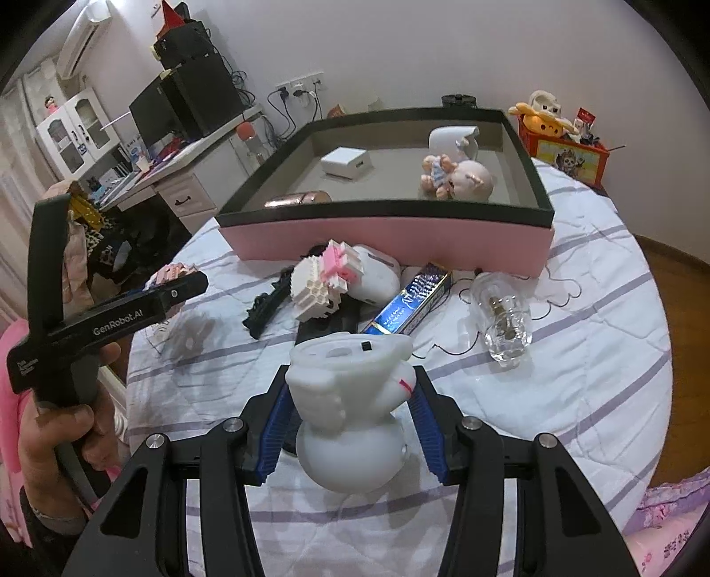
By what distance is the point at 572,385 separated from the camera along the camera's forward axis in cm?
12.1

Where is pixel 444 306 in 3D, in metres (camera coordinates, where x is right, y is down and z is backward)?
(0.065, 0.001, -0.180)

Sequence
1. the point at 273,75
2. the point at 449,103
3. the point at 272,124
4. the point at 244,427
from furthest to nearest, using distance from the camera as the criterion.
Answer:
the point at 272,124 > the point at 273,75 > the point at 449,103 > the point at 244,427

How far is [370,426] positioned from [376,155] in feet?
1.138

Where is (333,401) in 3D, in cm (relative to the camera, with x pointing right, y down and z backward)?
(-0.5, 3.0, -8.1)

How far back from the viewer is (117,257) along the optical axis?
1157 mm

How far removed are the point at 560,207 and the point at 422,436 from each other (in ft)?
0.840

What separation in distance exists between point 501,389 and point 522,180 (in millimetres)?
187

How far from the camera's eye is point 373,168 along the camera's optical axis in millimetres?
310

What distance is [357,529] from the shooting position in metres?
0.111

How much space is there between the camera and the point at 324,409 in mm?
81

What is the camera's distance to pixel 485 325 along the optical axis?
0.498ft

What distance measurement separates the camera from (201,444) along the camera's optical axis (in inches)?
2.51

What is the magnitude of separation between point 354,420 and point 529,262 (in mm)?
165

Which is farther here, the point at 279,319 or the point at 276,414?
the point at 279,319

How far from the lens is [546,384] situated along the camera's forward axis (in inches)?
5.03

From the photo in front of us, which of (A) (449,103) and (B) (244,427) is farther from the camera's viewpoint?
(A) (449,103)

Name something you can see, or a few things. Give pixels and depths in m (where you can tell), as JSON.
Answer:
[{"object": "black strap", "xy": [266, 306], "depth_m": 0.209}, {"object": "white figurine", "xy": [351, 400], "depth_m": 0.084}, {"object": "clear glass bottle", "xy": [504, 318]}, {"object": "pig doll", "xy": [462, 178], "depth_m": 0.196}, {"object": "white charger", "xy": [346, 162], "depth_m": 0.288}]
